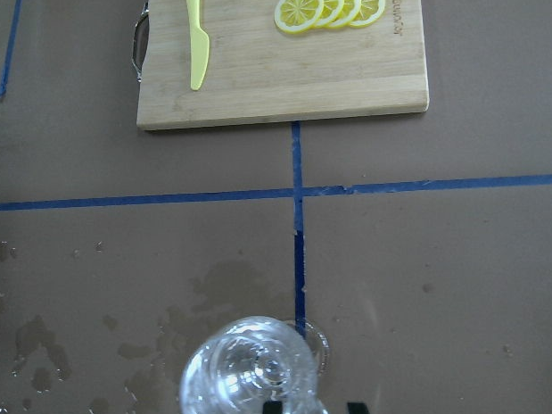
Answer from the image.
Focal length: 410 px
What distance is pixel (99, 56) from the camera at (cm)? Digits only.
54.1
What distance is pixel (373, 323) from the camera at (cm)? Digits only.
40.4
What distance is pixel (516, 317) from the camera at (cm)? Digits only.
38.0
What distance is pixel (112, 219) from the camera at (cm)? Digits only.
48.4
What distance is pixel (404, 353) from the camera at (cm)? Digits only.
39.2
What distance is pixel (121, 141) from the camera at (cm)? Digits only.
50.5
